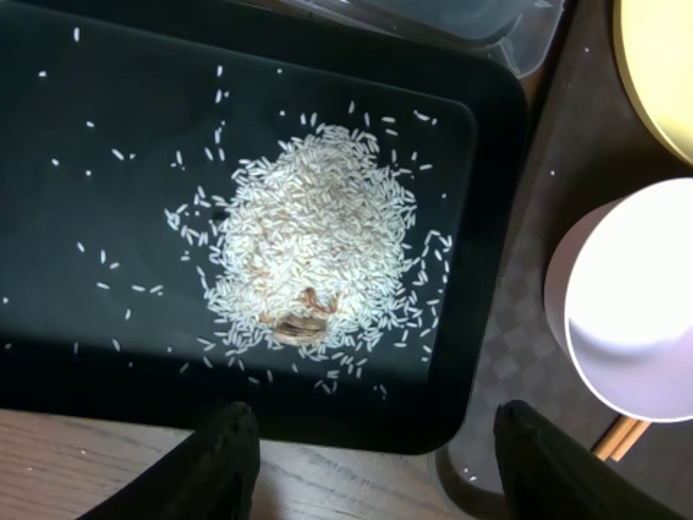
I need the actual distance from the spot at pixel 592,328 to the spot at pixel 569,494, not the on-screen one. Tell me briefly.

Straight line: 8.9 inches.

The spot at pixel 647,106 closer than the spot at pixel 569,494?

no

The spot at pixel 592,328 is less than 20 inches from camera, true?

yes

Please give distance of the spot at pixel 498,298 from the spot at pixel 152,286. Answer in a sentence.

It's about 7.2 inches.

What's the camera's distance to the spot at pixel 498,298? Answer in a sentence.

I'd say 10.0 inches.

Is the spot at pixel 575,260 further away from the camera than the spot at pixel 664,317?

no

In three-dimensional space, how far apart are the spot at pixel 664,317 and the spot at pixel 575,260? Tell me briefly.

Roughly 3.7 inches.

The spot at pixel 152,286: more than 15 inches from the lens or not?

no

